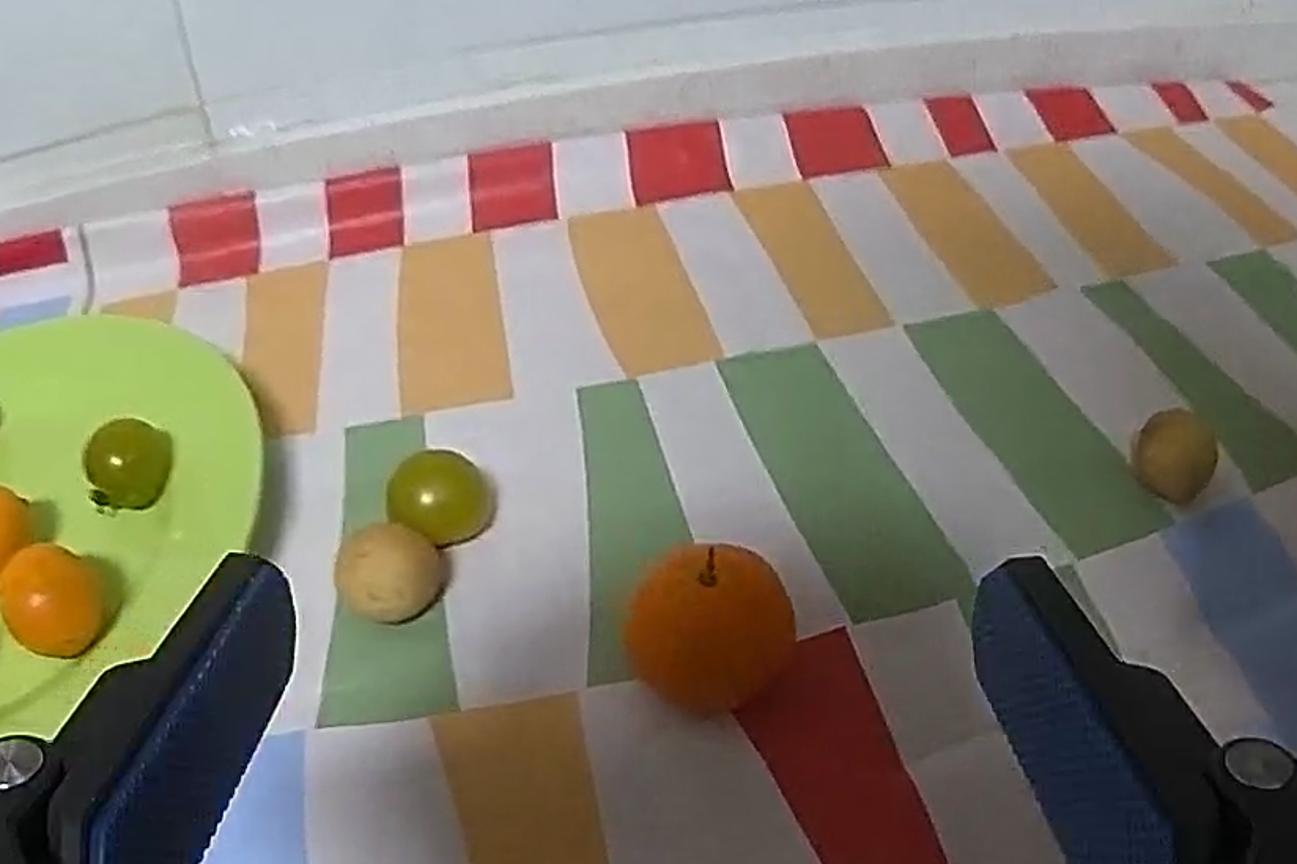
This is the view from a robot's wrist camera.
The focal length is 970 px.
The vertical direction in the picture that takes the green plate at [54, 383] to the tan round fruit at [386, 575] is down.
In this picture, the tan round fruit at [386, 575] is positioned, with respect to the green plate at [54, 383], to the right.
